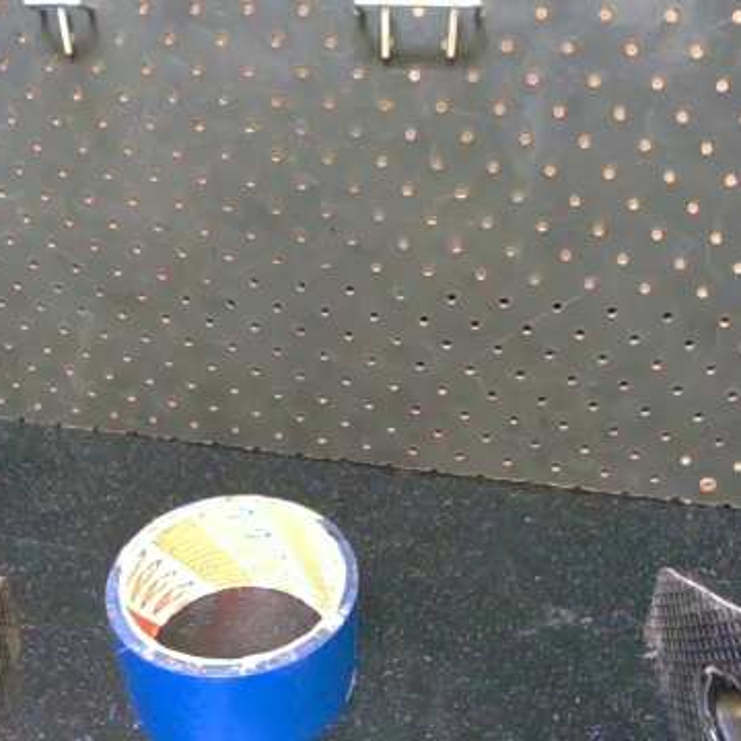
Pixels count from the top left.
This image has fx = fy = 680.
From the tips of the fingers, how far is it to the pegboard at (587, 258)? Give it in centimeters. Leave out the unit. 26.4
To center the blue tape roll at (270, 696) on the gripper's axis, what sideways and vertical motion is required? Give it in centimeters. left: 2.3 and down: 12.7
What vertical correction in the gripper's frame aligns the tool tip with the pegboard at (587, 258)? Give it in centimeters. down: 2.7
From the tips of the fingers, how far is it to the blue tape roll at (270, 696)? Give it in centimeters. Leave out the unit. 14.8
